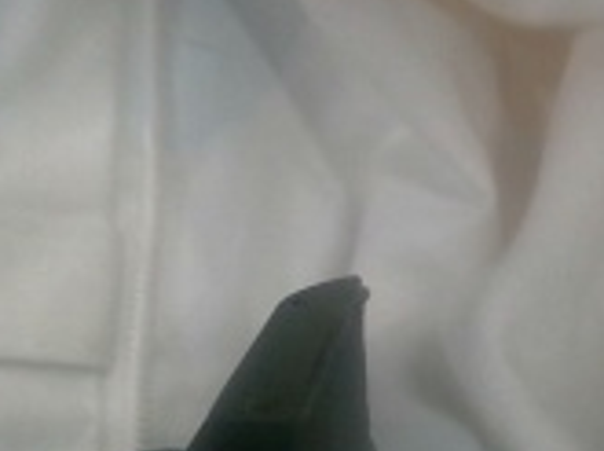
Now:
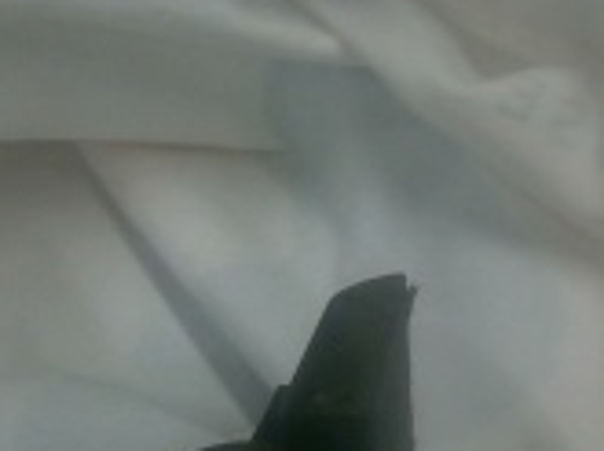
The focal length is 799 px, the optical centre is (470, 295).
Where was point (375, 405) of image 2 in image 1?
on the gripper
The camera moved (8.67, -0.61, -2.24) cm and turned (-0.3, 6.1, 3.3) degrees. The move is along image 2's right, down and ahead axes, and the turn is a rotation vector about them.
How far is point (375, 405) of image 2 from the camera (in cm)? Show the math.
In image 1: it moves with the camera, so can't triangulate
Depth ≈ 7.5 cm
